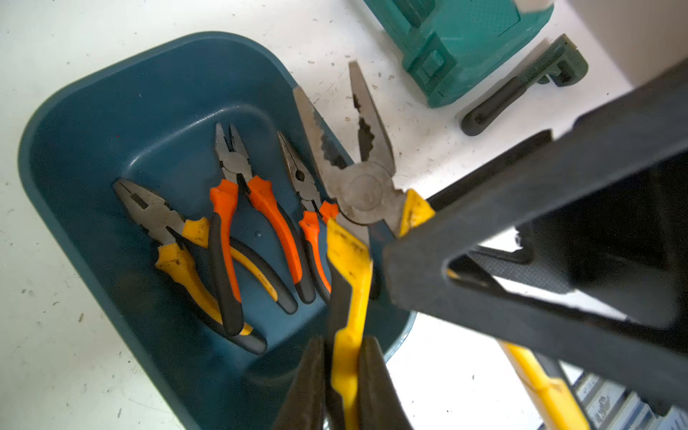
range delta pixel column 225, row 96 minus pixel column 313, row 404: 149 mm
relative depth the dark teal storage box at column 78, row 107 wrt pixel column 340, row 275: 77 mm
pixel column 294, row 364 distance from viewpoint: 193 mm
pixel column 278, row 196 observed depth: 221 mm
